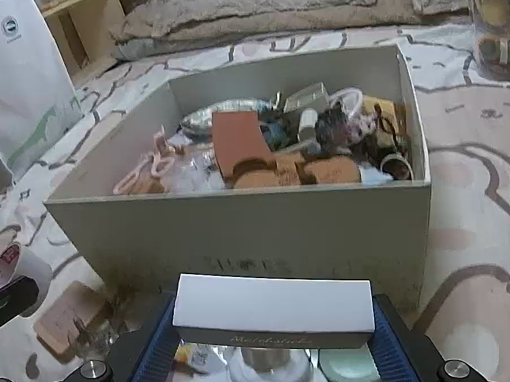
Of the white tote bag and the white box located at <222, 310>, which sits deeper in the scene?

the white tote bag

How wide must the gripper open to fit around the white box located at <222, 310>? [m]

approx. 0.022 metres

